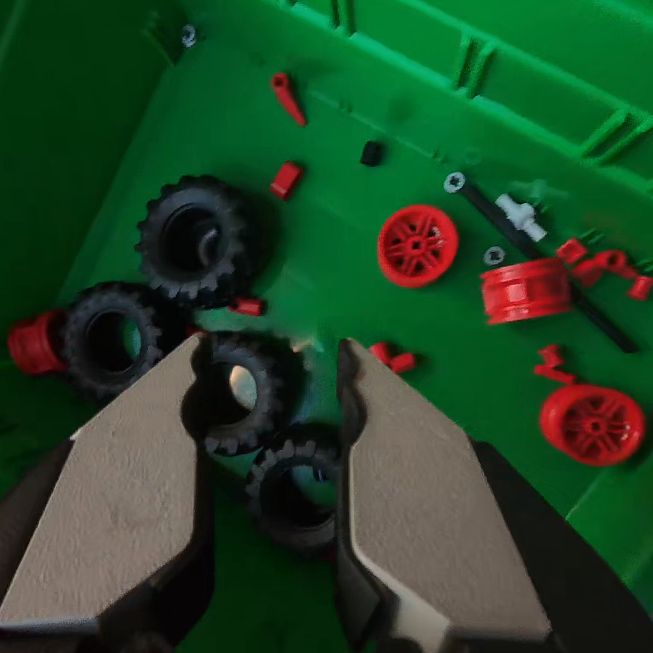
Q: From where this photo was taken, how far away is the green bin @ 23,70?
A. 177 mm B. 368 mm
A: A
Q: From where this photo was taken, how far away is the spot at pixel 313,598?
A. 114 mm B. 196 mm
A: B
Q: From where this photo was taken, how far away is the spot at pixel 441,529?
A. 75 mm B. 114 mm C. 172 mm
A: A
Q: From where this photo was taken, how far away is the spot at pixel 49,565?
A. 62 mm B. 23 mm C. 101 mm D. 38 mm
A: A
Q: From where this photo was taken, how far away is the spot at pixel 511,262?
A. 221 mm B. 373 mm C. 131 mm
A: A
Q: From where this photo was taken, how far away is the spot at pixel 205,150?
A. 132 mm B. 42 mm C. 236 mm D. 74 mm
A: C
